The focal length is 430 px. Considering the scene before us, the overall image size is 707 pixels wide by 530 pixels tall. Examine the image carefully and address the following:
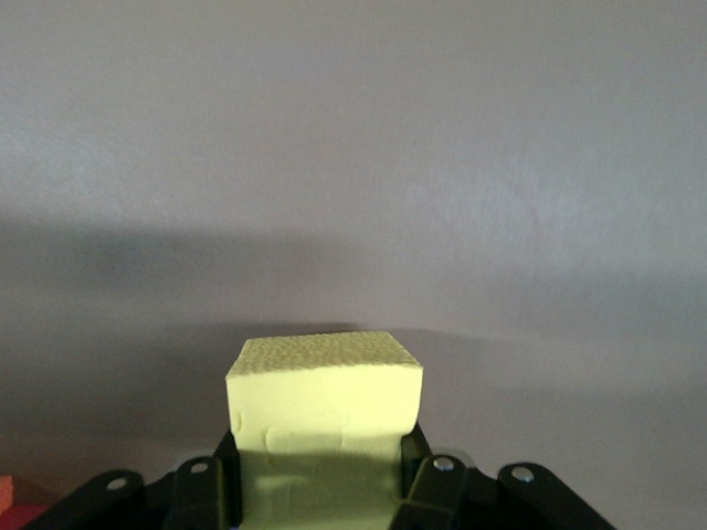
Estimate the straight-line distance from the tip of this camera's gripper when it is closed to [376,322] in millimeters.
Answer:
60

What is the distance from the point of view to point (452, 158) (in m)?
0.20

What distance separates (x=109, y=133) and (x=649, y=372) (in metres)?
0.29

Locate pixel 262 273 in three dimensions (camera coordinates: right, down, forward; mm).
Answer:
(-45, 3, 207)

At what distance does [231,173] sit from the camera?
0.669 ft

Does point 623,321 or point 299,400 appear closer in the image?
point 299,400

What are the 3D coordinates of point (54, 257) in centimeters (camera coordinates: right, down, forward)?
(-14.8, -0.4, 20.7)

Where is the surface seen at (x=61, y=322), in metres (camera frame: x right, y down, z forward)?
(-0.146, 0.028, 0.210)

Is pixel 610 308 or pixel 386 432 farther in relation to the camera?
pixel 610 308

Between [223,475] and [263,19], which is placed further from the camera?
[263,19]

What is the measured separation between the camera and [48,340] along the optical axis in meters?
0.21

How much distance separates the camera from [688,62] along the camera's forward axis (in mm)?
201

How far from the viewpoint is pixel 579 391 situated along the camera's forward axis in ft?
0.70

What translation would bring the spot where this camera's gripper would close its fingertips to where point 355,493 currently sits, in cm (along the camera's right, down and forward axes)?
(1.0, 0.7, -3.8)

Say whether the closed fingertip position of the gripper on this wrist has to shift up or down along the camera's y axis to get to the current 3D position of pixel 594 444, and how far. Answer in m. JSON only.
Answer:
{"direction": "down", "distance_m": 0.031}

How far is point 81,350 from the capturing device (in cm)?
21.1

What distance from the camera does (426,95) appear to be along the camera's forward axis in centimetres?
20.2

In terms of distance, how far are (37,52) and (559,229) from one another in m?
0.26

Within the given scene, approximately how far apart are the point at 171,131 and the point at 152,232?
49 millimetres

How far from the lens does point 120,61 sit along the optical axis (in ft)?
0.66

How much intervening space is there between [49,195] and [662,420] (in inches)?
12.79

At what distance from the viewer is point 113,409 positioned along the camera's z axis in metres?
0.21

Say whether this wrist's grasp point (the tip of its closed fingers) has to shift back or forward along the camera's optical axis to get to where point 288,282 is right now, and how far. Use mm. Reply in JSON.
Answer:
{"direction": "forward", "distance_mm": 44}

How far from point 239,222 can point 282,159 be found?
0.04 meters

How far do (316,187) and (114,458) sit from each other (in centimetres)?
17.1
